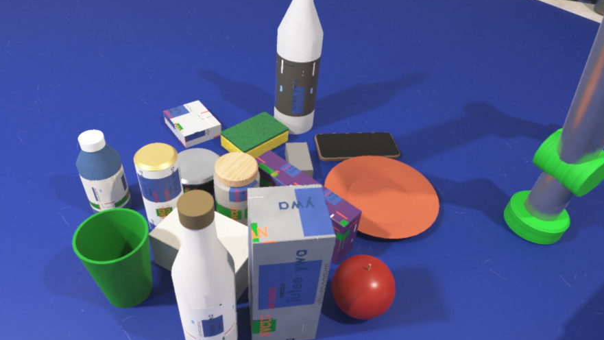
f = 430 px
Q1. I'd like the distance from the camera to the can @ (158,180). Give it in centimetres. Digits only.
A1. 53.5

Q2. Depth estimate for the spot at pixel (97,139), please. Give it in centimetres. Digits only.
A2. 55.8

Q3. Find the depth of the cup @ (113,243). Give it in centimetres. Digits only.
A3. 52.7

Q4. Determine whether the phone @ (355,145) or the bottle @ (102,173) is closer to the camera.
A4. bottle

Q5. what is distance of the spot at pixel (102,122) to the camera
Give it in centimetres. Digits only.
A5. 79.2

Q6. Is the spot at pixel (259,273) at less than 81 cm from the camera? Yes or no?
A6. yes

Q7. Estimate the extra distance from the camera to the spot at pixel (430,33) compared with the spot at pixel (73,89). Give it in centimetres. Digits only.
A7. 33.6

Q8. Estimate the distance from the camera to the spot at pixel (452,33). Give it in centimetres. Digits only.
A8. 120.6

